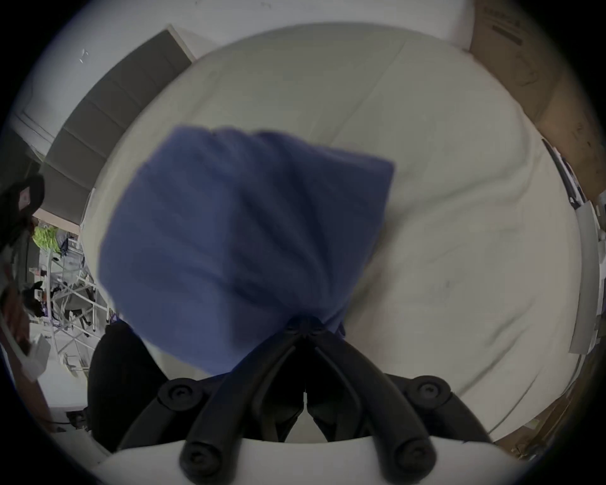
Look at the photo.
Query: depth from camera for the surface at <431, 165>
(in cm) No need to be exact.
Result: roughly 10 centimeters
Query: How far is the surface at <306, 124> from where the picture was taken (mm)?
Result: roughly 128 millimeters
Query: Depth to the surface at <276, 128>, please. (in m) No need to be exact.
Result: roughly 0.13 meters
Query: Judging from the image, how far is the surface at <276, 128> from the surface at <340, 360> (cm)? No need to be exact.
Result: roughly 17 centimeters
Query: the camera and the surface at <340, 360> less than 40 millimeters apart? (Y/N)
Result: N
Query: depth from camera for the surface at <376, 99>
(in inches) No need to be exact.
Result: roughly 5 inches
